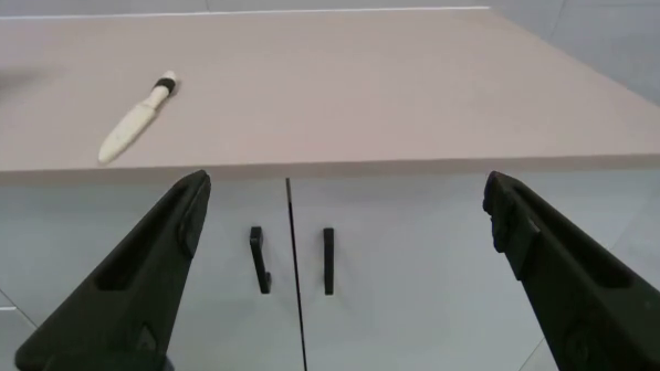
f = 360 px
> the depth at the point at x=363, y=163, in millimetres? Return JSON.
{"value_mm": 353}
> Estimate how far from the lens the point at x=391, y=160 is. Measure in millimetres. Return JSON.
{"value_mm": 353}
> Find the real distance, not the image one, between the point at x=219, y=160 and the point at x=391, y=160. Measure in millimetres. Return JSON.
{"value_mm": 167}
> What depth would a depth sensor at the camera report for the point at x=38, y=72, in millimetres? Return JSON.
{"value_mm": 510}
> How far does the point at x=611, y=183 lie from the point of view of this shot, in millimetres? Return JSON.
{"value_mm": 381}
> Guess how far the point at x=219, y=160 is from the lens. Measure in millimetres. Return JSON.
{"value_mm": 350}
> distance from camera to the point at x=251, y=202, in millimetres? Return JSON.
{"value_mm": 383}
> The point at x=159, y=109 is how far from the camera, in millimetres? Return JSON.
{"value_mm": 424}
